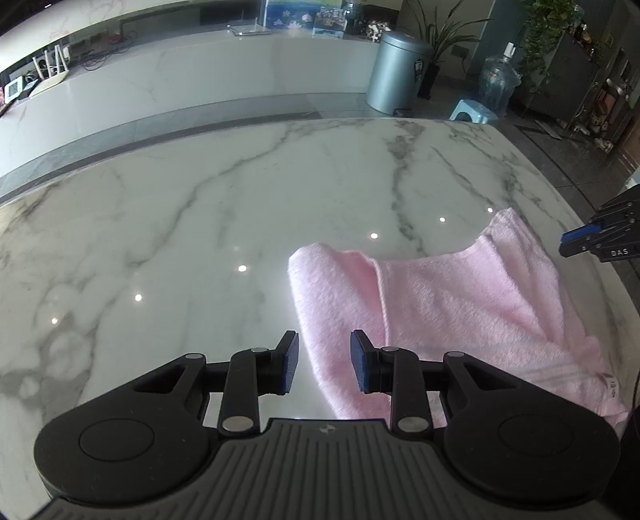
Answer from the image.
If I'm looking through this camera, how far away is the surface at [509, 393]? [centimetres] 6.5 cm
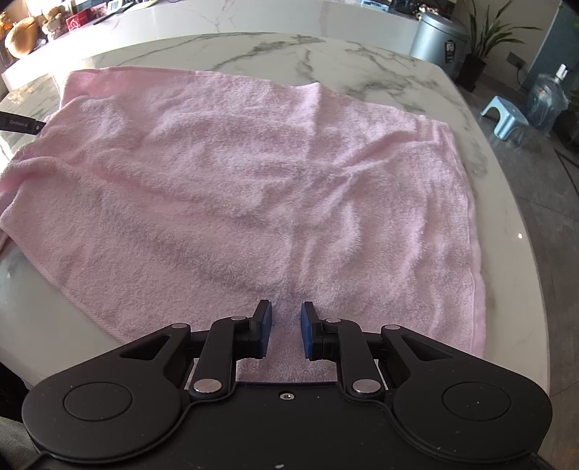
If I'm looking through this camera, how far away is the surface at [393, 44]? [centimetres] 106.6 cm
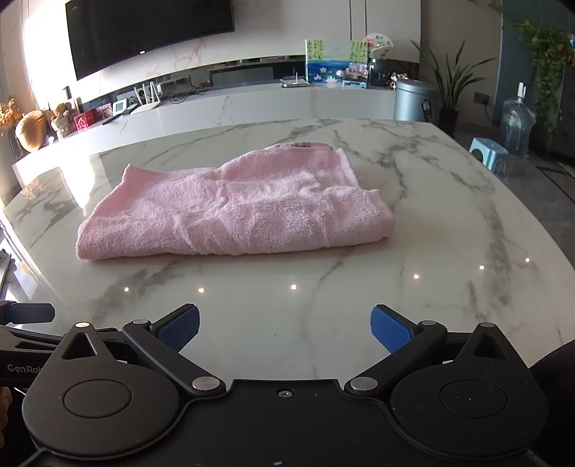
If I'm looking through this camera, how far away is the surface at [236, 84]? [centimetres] 156.3 cm
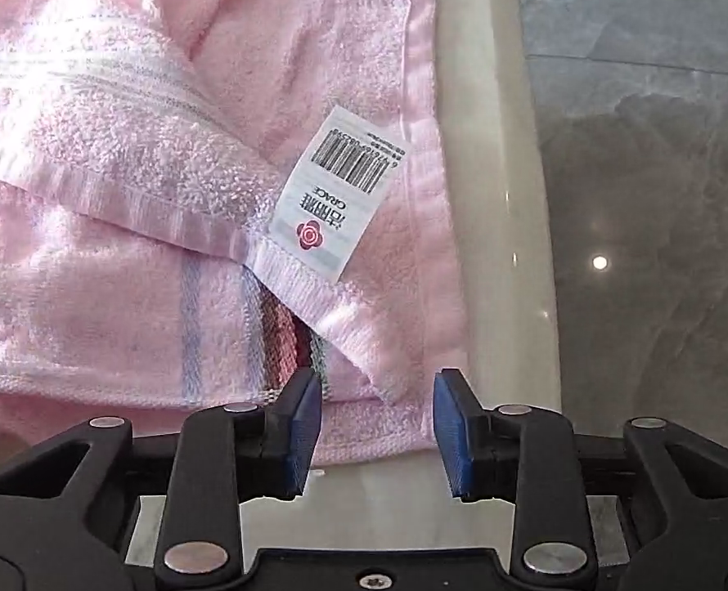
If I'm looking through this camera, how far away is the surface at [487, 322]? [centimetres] 20.8 cm
